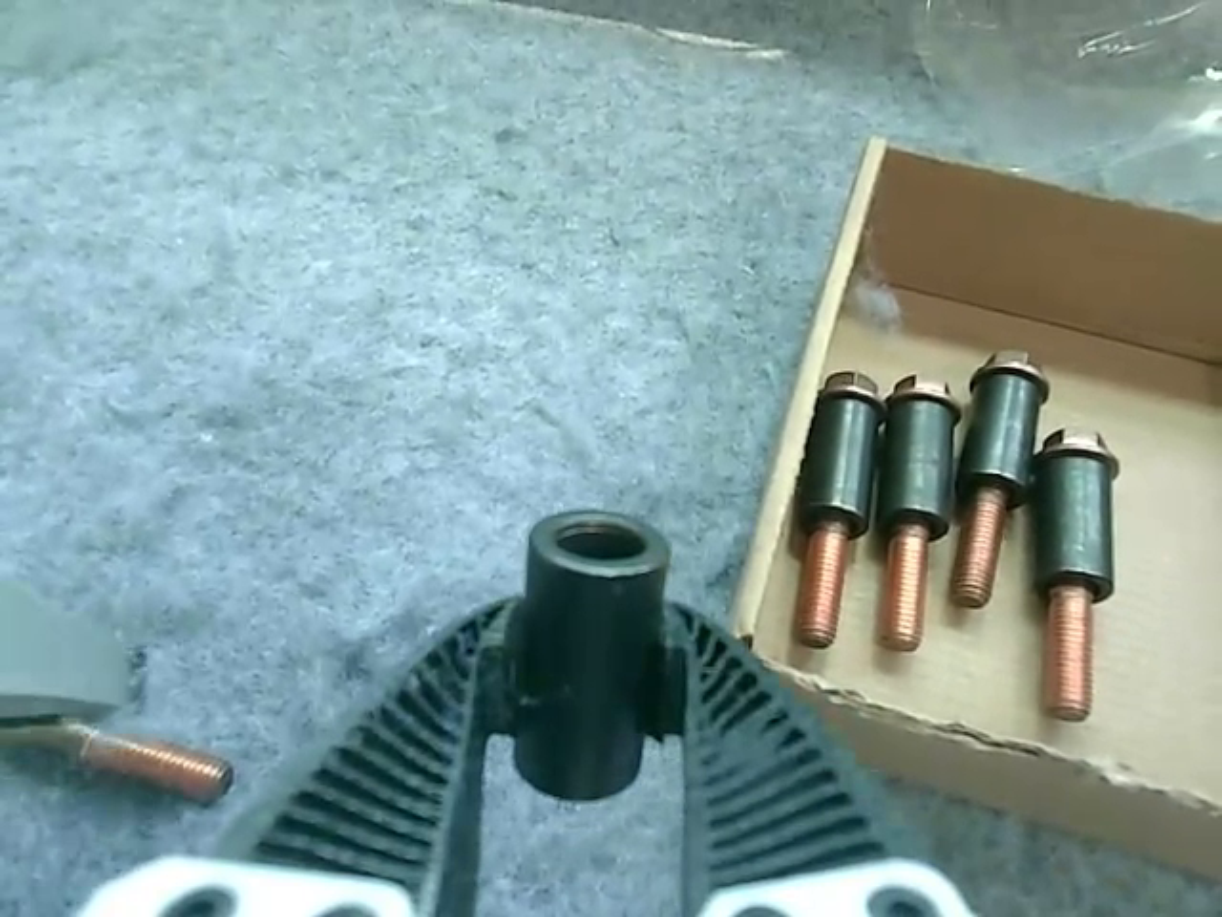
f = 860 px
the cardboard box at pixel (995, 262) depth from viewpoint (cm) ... 25.1
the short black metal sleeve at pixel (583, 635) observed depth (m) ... 0.114
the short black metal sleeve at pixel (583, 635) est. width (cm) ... 2.0
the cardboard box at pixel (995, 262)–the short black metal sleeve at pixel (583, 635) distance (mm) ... 195
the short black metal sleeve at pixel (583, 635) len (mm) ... 40
